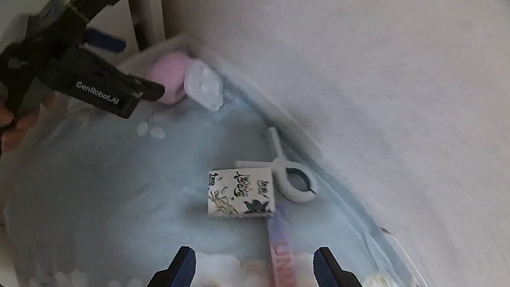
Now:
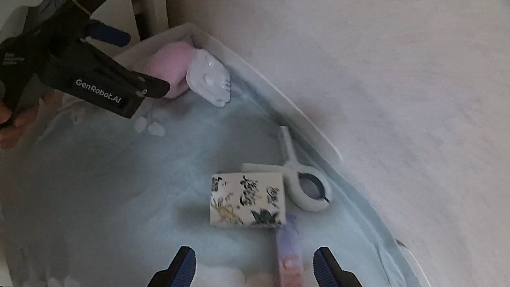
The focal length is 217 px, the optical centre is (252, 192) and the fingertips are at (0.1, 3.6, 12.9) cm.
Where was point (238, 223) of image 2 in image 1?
[233, 212]
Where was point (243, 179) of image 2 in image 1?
[236, 174]
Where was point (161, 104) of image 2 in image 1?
[162, 110]
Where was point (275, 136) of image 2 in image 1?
[265, 136]
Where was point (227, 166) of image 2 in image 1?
[222, 164]
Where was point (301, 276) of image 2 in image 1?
[291, 261]
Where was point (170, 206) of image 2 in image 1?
[169, 202]
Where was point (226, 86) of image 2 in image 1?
[220, 92]
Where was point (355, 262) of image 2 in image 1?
[344, 251]
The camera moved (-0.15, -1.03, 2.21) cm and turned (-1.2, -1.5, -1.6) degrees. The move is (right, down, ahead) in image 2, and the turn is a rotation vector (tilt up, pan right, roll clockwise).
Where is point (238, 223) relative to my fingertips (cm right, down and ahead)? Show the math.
Same point in image 1: (233, 212)
Lens distortion: small
With the camera's turn undone = (233, 212) rotated by (1.2, 1.5, 1.6) degrees = (238, 207)
Disparity in y = 207 − 223 = -16 px
Pixels from centre = 207 − 192 = 15 px
Depth = (focal length × move down − pixels from centre × move ahead) ÷ disparity = (217 × (-1.03) − 15 × 2.21) ÷ (-16) = (-223.51 − 33.15) ÷ (-16) = -256.66 ÷ (-16) = 16.0 cm
Right of the camera = (x − centre x) × depth ÷ focal length = (238 − 252) × 16.0 ÷ 217 = -1.0 cm
Down from the camera = (y − centre y) × depth ÷ focal length = (223 − 192) × 16.0 ÷ 217 = 2.3 cm
Offset = (right, down, depth) − fingertips = (-1.0, 2.3, 16.0) − (0.1, 3.6, 12.9) = (-1.1, -1.3, 3.1) cm
Between the fingers? no
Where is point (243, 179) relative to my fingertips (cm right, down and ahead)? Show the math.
Same point in image 1: (236, 174)
Lens distortion: small
With the camera's turn undone = (236, 174) rotated by (1.2, 1.5, 1.6) degrees = (242, 169)
Disparity in y = 169 − 179 = -10 px
Pixels from centre = 169 − 192 = -23 px
Depth = (focal length × move down − pixels from centre × move ahead) ÷ disparity = (217 × (-1.03) − (-23) × 2.21) ÷ (-10) = (-223.51 − (-50.83)) ÷ (-10) = -172.68 ÷ (-10) = 17.3 cm
Right of the camera = (x − centre x) × depth ÷ focal length = (243 − 252) × 17.3 ÷ 217 = -0.7 cm
Down from the camera = (y − centre y) × depth ÷ focal length = (179 − 192) × 17.3 ÷ 217 = -1.0 cm
Offset = (right, down, depth) − fingertips = (-0.7, -1.0, 17.3) − (0.1, 3.6, 12.9) = (-0.8, -4.6, 4.4) cm
Between the fingers? no
